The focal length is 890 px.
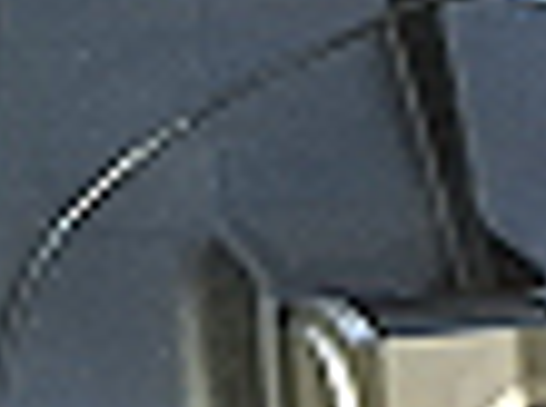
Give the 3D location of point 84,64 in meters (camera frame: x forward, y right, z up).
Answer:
(0.510, -0.107, 0.077)

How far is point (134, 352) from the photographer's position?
1.528 ft

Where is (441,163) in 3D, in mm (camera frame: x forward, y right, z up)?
(636, 117, 26)

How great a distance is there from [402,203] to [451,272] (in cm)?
5.8

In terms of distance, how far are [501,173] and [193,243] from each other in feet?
0.80

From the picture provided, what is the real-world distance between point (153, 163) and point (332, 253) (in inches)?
5.30

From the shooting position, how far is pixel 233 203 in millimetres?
556

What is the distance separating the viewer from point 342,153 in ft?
2.01

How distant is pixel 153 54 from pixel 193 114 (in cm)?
4.2

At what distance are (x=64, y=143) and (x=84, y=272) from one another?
0.239 feet

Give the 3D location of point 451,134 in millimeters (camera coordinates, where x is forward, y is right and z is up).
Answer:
(633, 123, 46)

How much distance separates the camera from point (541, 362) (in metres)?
0.37

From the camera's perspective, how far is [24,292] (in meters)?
0.45

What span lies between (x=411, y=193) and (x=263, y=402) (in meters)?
0.22

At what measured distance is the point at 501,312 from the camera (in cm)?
50.5

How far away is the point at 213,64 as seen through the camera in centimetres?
59.3

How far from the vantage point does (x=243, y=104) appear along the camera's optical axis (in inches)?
23.29

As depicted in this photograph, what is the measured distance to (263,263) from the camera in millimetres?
546
